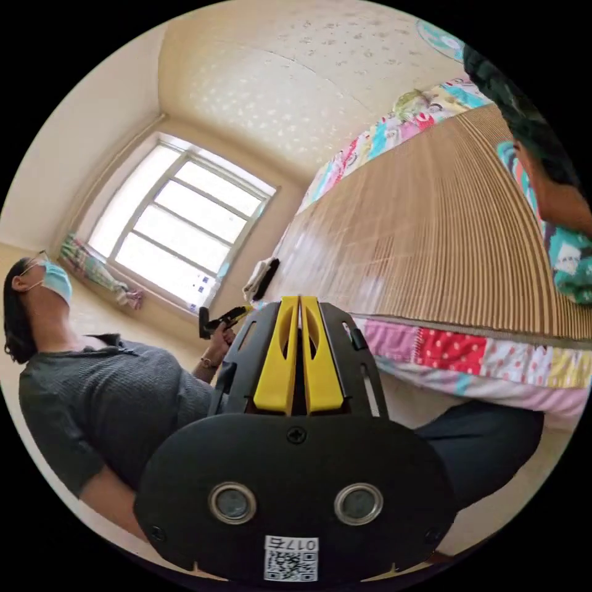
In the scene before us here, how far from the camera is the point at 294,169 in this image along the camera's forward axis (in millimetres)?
1559

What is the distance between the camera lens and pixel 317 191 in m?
1.10

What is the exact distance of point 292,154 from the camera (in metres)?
1.37

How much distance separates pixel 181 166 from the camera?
1351 mm

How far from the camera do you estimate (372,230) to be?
399 mm

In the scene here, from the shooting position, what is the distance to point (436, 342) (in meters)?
0.18

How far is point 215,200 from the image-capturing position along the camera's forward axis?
1.56 m

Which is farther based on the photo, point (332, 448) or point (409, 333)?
point (409, 333)

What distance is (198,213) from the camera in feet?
4.95

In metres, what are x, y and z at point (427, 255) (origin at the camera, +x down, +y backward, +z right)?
(-0.081, -0.239, 0.224)

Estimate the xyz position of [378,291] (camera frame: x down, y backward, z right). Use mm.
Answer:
(-22, -306, 158)

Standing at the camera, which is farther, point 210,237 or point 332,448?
point 210,237

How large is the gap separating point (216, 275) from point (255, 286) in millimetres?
775

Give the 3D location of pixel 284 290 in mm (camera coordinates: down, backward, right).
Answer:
(-58, -760, -50)

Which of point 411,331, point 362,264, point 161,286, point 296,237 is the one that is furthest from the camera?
point 161,286

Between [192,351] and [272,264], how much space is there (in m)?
1.17

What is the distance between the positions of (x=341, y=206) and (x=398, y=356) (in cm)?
62.0

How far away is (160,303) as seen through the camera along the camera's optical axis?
52.52 inches

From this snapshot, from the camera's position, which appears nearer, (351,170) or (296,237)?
(351,170)

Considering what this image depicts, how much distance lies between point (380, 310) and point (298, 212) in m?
1.23

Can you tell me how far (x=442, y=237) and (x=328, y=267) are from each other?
12.85 inches

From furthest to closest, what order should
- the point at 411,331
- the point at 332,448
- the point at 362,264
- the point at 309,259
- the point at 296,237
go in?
the point at 296,237 → the point at 309,259 → the point at 362,264 → the point at 411,331 → the point at 332,448

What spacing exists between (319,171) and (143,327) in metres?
2.25
